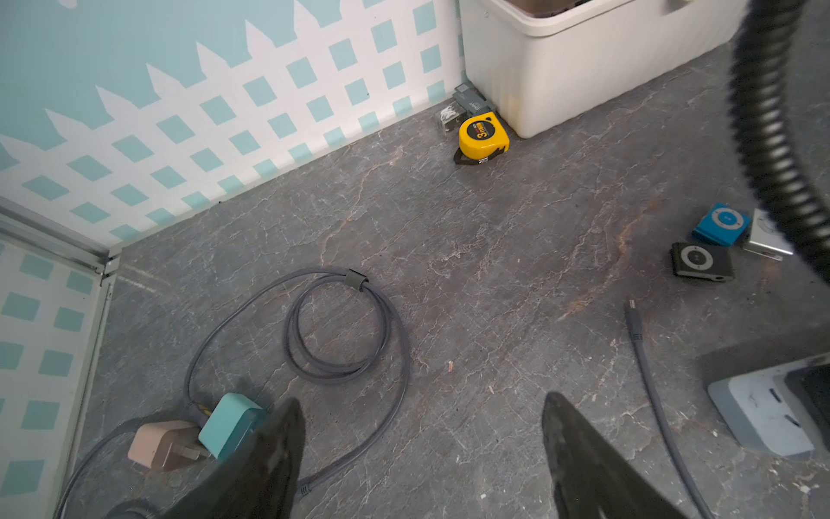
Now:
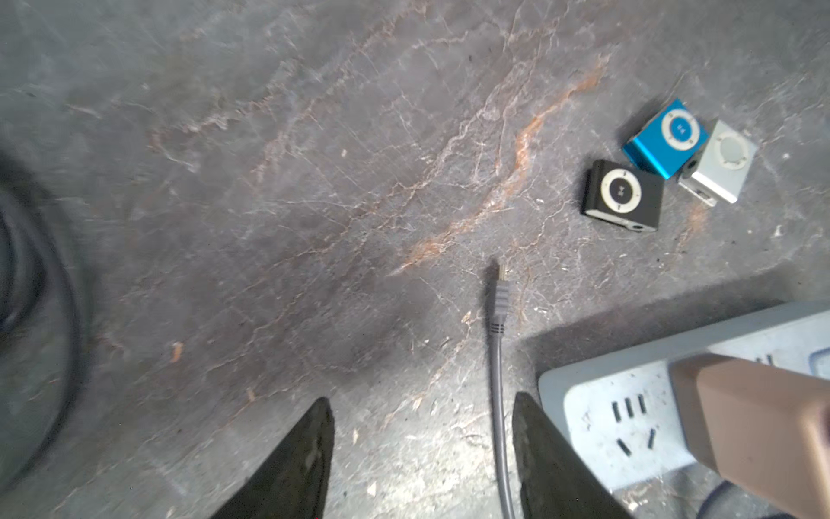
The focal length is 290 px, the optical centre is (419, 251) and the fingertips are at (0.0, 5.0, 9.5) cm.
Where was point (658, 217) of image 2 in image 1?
[732, 270]
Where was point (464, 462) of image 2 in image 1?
[638, 440]
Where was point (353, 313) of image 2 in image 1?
[541, 342]
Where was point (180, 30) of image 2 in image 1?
[435, 220]
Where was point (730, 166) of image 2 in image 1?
[778, 233]
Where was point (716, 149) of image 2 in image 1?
[762, 225]
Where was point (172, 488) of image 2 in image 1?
[457, 443]
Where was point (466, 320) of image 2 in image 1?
[613, 344]
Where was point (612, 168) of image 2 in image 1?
[685, 246]
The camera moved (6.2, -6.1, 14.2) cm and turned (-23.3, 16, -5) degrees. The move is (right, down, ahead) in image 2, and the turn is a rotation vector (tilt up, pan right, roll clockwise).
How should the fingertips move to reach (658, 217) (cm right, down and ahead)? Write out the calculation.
Match in image 1: (732, 270)
Lens distortion: small
With the camera's turn undone = (732, 270) rotated by (23.3, -16, 5) degrees = (604, 177)
Parallax in x = 604 - 658 = -54 px
Pixels from centre = 604 - 419 = 185 px
Depth = (focal length * move right - pixels from centre * move ahead) / parallax = (290 * 6.2 - 185 * 14.2) / (-54) = (1798 - 2627) / (-54) = -829 / (-54) = 15.4 cm
Right of the camera = (x - centre x) * depth / focal length = (658 - 419) * 15.4 / 290 = 12.7 cm
Down from the camera = (y - centre y) * depth / focal length = (217 - 251) * 15.4 / 290 = -1.8 cm
Offset = (right, down, depth) - fingertips = (12.7, -1.8, 15.4) - (0.0, 5.0, 9.5) = (12.7, -6.8, 5.9) cm
Between the fingers? no
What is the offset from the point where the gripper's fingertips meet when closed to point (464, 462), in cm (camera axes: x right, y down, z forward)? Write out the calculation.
Match in image 1: (638, 440)
Lens distortion: small
With the camera's turn undone = (638, 440) rotated by (23.3, -16, 5) degrees = (502, 298)
Parallax in y = 298 - 462 = -164 px
Pixels from centre = 298 - 251 = 47 px
Depth = (focal length * move down - pixels from centre * move ahead) / parallax = (290 * (-6.1) - 47 * 14.2) / (-164) = (-1769 - 667.4) / (-164) = -2436.4 / (-164) = 14.9 cm
Right of the camera ≈ 2.3 cm
Down from the camera ≈ 10.1 cm
Offset = (right, down, depth) - fingertips = (2.3, 10.1, 14.9) - (0.0, 5.0, 9.5) = (2.3, 5.1, 5.4) cm
Between the fingers? no
